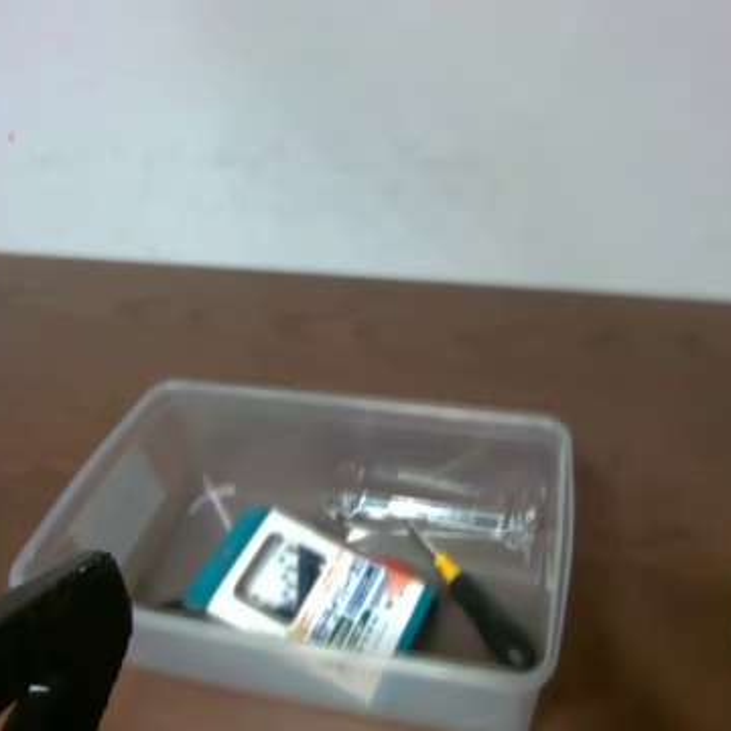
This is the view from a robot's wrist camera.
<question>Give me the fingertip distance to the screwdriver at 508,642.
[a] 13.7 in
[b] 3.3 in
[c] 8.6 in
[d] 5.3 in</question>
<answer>a</answer>
